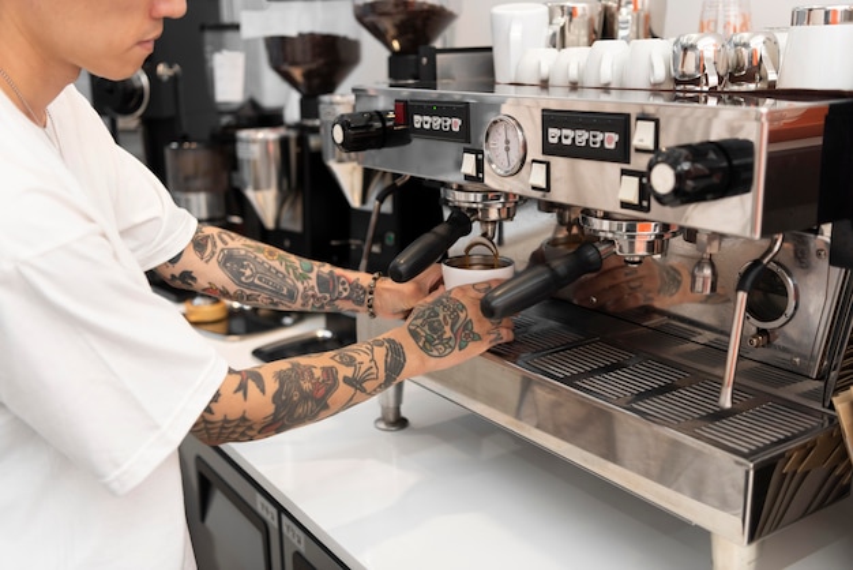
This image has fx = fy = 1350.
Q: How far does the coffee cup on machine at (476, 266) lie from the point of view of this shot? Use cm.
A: 170.0 centimetres
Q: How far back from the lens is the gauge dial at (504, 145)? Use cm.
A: 149.3 centimetres
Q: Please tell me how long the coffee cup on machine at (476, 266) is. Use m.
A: 0.090 metres
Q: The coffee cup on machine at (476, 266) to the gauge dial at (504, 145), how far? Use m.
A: 0.247 metres
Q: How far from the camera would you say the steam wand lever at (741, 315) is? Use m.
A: 1.344 metres
